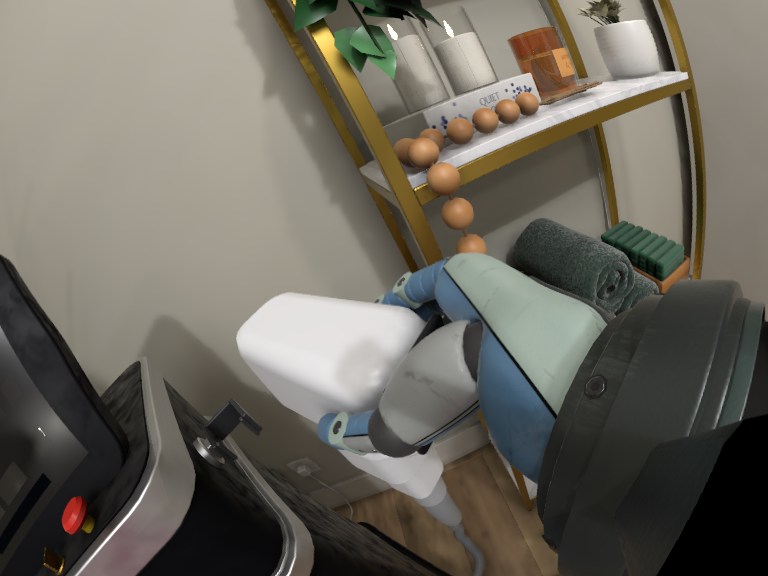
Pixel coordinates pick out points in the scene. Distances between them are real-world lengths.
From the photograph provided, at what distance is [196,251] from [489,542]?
1.130 metres

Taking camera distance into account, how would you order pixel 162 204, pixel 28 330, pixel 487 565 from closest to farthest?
pixel 28 330 → pixel 162 204 → pixel 487 565

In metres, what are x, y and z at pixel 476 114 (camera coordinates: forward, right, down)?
(0.299, 0.100, -0.188)

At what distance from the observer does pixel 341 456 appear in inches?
36.43

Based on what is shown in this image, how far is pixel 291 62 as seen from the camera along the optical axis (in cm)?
46.7

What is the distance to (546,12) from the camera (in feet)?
1.561

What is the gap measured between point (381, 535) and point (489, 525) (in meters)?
0.342

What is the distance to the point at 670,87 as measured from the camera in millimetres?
275

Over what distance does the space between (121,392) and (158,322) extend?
0.319 m

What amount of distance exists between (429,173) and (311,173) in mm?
373

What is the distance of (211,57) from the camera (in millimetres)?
426

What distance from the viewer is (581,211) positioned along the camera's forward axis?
2.342 ft

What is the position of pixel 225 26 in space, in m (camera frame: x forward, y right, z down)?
(0.403, -0.300, -0.495)

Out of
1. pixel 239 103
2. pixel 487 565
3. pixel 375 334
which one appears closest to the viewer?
pixel 375 334

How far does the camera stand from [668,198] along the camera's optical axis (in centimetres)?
76.1

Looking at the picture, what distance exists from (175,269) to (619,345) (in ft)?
2.405

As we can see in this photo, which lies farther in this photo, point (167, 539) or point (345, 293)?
point (345, 293)

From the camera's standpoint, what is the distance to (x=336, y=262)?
653 millimetres

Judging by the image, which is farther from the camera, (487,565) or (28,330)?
(487,565)

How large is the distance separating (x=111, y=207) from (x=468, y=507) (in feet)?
4.291

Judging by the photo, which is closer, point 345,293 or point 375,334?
point 375,334

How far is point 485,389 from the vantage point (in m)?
0.066

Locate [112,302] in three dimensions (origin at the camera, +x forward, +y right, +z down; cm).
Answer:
(57.6, -66.2, 3.5)
